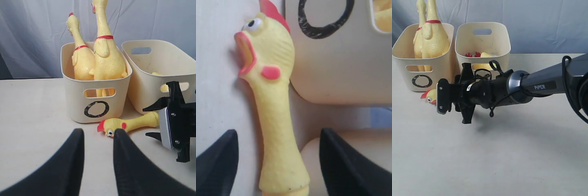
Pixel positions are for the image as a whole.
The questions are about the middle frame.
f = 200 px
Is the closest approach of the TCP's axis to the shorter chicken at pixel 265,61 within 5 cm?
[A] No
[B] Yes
B
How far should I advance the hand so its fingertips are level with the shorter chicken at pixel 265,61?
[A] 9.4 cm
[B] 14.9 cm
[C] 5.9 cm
C
